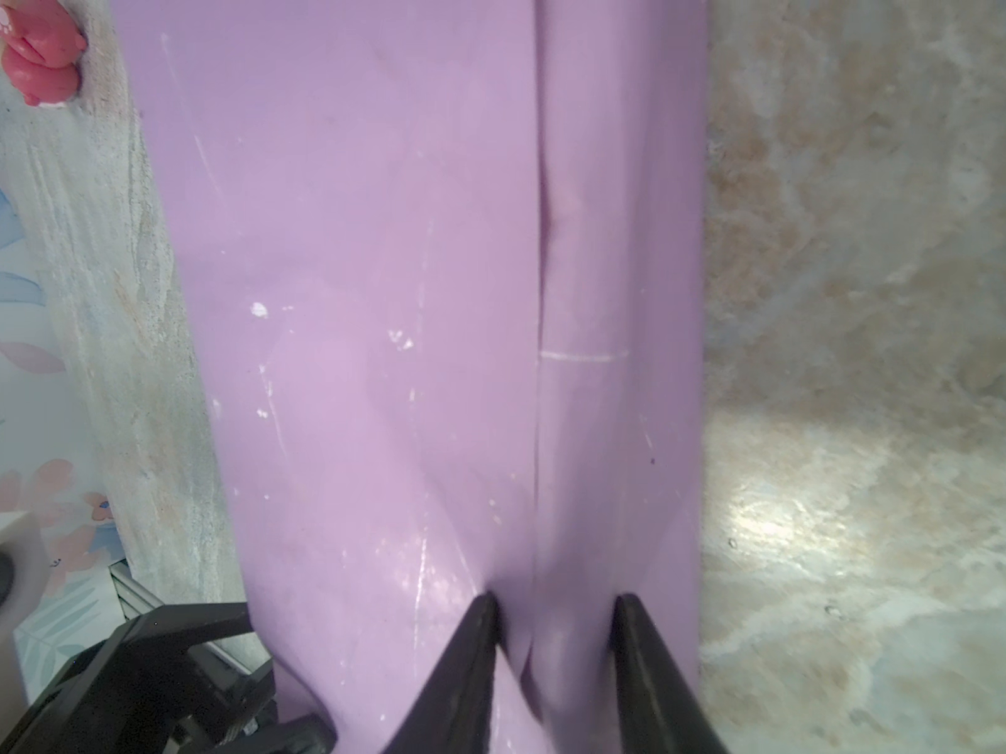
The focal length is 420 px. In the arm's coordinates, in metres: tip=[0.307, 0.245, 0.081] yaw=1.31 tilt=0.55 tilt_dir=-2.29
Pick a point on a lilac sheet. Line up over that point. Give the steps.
Lilac sheet: pixel (430, 171)
Where the gripper would land: (552, 618)
Offset right in the image ≈ -0.016 m
Offset up in the image ≈ 0.086 m
Image right, in the arm's axes = (cos(yaw), sin(yaw)) = (cos(1.31), sin(1.31)) = (0.258, 0.966)
Image up, in the arm's axes = (-sin(yaw), cos(yaw)) = (-0.966, 0.258)
Move = offset right · image right + offset up · image up = -0.016 · (0.258, 0.966) + 0.086 · (-0.966, 0.258) = (-0.087, 0.007) m
Target = tip + move = (0.307, 0.245) + (-0.087, 0.007) = (0.220, 0.252) m
Distance to move = √((-0.087)² + 0.007²) = 0.087 m
Lined up before moving (within 0.02 m)? 0.087 ≥ 0.02, so no
